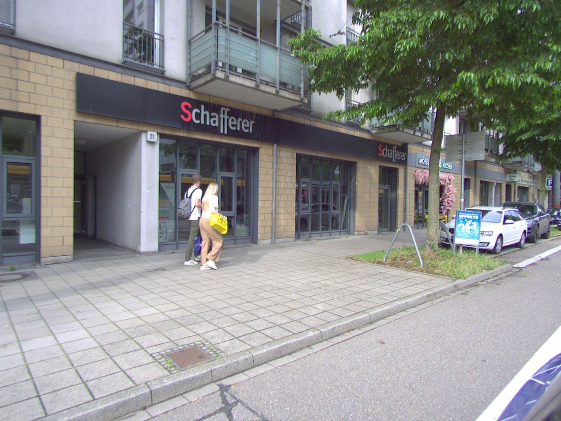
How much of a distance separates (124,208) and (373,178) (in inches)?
407

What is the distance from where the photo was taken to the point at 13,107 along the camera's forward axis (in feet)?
21.2

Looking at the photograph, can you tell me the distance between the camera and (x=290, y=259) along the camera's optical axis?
8.37 metres

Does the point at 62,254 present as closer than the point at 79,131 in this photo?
Yes

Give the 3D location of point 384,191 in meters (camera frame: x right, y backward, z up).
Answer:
(5.33, -18.33, 0.96)

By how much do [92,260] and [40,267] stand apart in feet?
3.45

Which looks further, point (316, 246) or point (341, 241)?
point (341, 241)

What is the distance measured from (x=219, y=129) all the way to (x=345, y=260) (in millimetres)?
4760

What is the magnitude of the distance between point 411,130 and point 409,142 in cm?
245

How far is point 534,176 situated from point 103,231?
1495 inches

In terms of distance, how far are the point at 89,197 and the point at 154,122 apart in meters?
5.48

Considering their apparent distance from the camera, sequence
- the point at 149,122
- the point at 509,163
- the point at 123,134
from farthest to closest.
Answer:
the point at 509,163 → the point at 123,134 → the point at 149,122

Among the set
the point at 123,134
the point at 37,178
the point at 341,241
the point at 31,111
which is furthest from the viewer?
the point at 341,241

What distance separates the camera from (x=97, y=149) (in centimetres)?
1099

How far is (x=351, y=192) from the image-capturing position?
1486 centimetres

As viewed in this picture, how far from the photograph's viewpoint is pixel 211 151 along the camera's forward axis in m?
15.4

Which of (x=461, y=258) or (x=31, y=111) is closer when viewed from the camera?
(x=31, y=111)

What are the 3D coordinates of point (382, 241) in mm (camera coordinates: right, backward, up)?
(3630, -12684, -1059)

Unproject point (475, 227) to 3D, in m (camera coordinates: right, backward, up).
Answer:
(5.25, -9.72, -0.45)

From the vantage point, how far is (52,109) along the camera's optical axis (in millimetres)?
6939

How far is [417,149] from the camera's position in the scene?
18.1 metres

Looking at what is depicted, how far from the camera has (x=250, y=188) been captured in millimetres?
11139

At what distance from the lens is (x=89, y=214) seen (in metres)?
12.0
